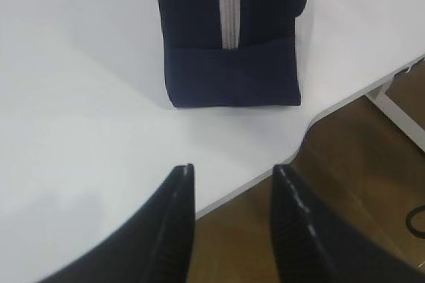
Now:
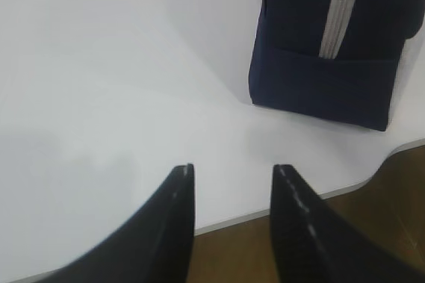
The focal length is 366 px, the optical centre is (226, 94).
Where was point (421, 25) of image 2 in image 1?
[306, 1]
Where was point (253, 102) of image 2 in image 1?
[175, 106]
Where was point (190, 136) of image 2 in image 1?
[118, 154]
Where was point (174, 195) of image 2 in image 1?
on the gripper
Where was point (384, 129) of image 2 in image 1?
[299, 103]
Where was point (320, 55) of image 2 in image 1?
[224, 47]
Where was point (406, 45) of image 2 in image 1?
[297, 23]
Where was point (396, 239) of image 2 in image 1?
[343, 200]
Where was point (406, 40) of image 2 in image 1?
[296, 18]
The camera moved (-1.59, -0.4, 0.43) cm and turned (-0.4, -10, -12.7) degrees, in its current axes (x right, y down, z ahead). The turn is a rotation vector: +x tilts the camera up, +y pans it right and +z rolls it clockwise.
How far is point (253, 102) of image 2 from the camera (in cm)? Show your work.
In image 1: (175, 106)
Lens distortion: small
Corrected for the turn = (175, 106) rotated by (0.4, 10, 12.7) degrees = (238, 99)
Parallax in x = 238 - 253 = -15 px
Pixels from centre = 238 - 226 = 12 px
Depth = (focal length * move right - pixels from centre * move ahead) / parallax = (366 * (-1.59) - 12 * 0.43) / (-15) = (-581.94 - 5.16) / (-15) = -587.1 / (-15) = 39.1 cm
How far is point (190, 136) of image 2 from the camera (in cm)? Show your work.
In image 1: (118, 154)
Lens distortion: small
Corrected for the turn = (118, 154) rotated by (0.4, 10, 12.7) degrees = (175, 132)
Parallax in x = 175 - 190 = -15 px
Pixels from centre = 175 - 226 = -51 px
Depth = (focal length * move right - pixels from centre * move ahead) / parallax = (366 * (-1.59) - (-51) * 0.43) / (-15) = (-581.94 - (-21.93)) / (-15) = -560.01 / (-15) = 37.3 cm
